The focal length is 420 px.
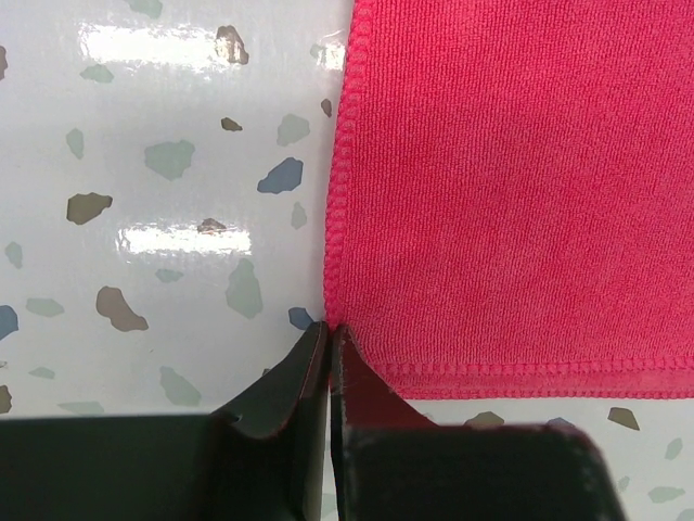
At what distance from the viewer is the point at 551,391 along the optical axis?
0.160m

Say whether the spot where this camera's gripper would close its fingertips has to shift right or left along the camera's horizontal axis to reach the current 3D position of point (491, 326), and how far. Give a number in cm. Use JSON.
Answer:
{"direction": "right", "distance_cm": 5.8}

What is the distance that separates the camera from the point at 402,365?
15.4cm

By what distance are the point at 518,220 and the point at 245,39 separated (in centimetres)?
10.2

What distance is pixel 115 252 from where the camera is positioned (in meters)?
0.137

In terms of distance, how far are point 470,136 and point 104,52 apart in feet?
0.359

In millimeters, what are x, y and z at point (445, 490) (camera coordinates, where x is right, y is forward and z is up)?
(7, 30, -16)

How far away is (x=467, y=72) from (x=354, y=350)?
8.8 centimetres

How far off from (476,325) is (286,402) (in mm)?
91

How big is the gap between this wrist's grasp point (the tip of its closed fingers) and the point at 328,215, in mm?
42

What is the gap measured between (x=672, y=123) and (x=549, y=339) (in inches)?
3.21

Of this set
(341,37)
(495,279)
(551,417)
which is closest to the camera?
(341,37)

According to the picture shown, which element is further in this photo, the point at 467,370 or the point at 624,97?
the point at 467,370

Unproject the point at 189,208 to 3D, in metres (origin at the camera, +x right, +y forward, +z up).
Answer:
(-0.053, 0.135, 0.018)

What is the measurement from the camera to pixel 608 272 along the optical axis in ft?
0.490

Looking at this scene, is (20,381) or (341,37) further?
(20,381)

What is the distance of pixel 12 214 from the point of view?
131 mm

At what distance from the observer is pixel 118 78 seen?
0.397 feet

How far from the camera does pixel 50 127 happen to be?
12.4 cm

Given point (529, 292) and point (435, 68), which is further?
point (529, 292)

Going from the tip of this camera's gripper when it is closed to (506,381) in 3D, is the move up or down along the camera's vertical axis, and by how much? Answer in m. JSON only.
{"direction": "down", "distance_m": 0.019}

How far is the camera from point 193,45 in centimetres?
12.0

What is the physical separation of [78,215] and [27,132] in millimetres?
27

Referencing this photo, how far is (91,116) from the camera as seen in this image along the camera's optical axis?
124 mm

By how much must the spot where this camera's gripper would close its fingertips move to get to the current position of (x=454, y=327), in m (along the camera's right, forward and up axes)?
(0.044, 0.004, 0.002)

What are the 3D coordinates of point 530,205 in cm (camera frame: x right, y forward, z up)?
(5.9, 14.0, 1.9)

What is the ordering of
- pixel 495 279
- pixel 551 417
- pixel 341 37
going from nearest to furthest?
pixel 341 37 → pixel 495 279 → pixel 551 417
